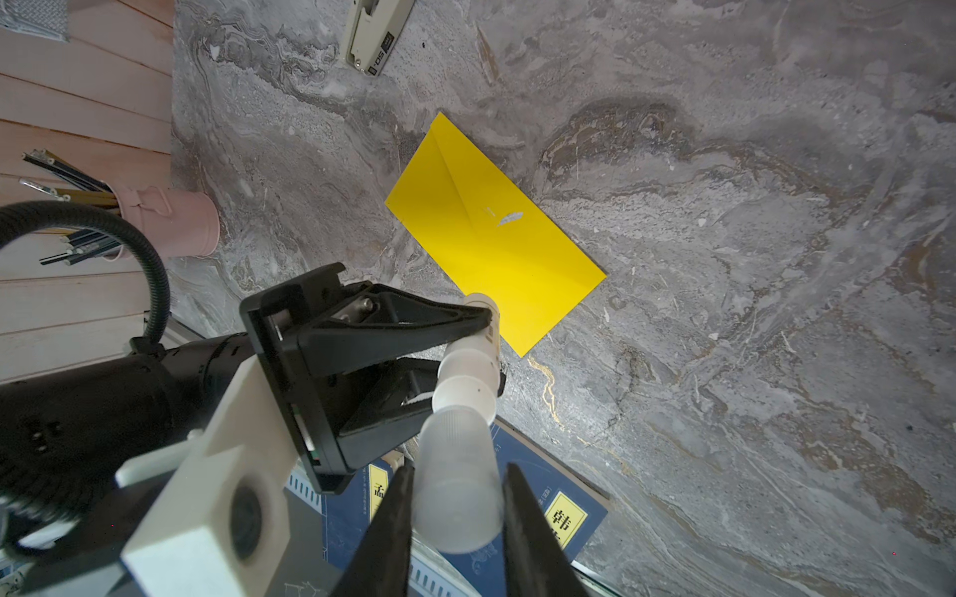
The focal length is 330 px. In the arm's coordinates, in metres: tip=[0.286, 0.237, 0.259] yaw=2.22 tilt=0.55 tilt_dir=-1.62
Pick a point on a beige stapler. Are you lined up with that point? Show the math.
Beige stapler: at (372, 36)
Going straight down, the gripper lands at: (450, 482)
Gap right in the image ≈ -0.186 m
Gap up in the image ≈ 0.259 m
Image right, in the arm's axes = (cos(yaw), sin(yaw)) = (cos(2.22), sin(2.22)) = (-0.605, 0.797)
Image up, in the arm's axes = (-sin(yaw), cos(yaw)) = (-0.797, -0.605)
Move = gap right × image right + gap up × image up = -0.186 × (-0.605, 0.797) + 0.259 × (-0.797, -0.605) = (-0.094, -0.305) m
Goal = tip + move = (0.286, 0.237) + (-0.094, -0.305) = (0.192, -0.068) m
Distance to move = √((-0.094)² + (-0.305)²) = 0.319 m
Lined up (within 0.02 m)? 0.319 ≥ 0.02, so no
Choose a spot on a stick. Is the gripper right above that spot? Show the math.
Stick: at (473, 362)
Going straight down, the gripper lands at: (450, 482)
Gap right in the image ≈ -0.007 m (measured in the arm's xy plane; from this camera angle, the point appears right of the landing spot)
Gap up in the image ≈ 0.022 m
Image right, in the arm's axes = (cos(yaw), sin(yaw)) = (cos(2.22), sin(2.22)) = (-0.605, 0.797)
Image up, in the arm's axes = (-sin(yaw), cos(yaw)) = (-0.797, -0.605)
Move = gap right × image right + gap up × image up = -0.007 × (-0.605, 0.797) + 0.022 × (-0.797, -0.605) = (-0.013, -0.019) m
Goal = tip + move = (0.286, 0.237) + (-0.013, -0.019) = (0.273, 0.218) m
Distance to move = √((-0.013)² + (-0.019)²) = 0.023 m
Lined up (within 0.02 m)? 0.023 ≥ 0.02, so no
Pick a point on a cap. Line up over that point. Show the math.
Cap: at (454, 454)
Going straight down, the gripper lands at: (450, 482)
Gap right in the image ≈ 0.003 m
Gap up in the image ≈ 0.013 m
Image right, in the arm's axes = (cos(yaw), sin(yaw)) = (cos(2.22), sin(2.22)) = (-0.605, 0.797)
Image up, in the arm's axes = (-sin(yaw), cos(yaw)) = (-0.797, -0.605)
Move = gap right × image right + gap up × image up = 0.003 × (-0.605, 0.797) + 0.013 × (-0.797, -0.605) = (-0.012, -0.005) m
Goal = tip + move = (0.286, 0.237) + (-0.012, -0.005) = (0.274, 0.232) m
Distance to move = √((-0.012)² + (-0.005)²) = 0.013 m
Already lined up (within 0.02 m)? 0.013 < 0.02, so yes
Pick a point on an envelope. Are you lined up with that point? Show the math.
Envelope: at (497, 233)
Going straight down, the gripper lands at: (450, 482)
Gap right in the image ≈ -0.063 m (measured in the arm's xy plane; from this camera angle, the point appears right of the landing spot)
Gap up in the image ≈ 0.077 m
Image right, in the arm's axes = (cos(yaw), sin(yaw)) = (cos(2.22), sin(2.22)) = (-0.605, 0.797)
Image up, in the arm's axes = (-sin(yaw), cos(yaw)) = (-0.797, -0.605)
Move = gap right × image right + gap up × image up = -0.063 × (-0.605, 0.797) + 0.077 × (-0.797, -0.605) = (-0.023, -0.097) m
Goal = tip + move = (0.286, 0.237) + (-0.023, -0.097) = (0.263, 0.140) m
Distance to move = √((-0.023)² + (-0.097)²) = 0.100 m
Lined up (within 0.02 m)? 0.100 ≥ 0.02, so no
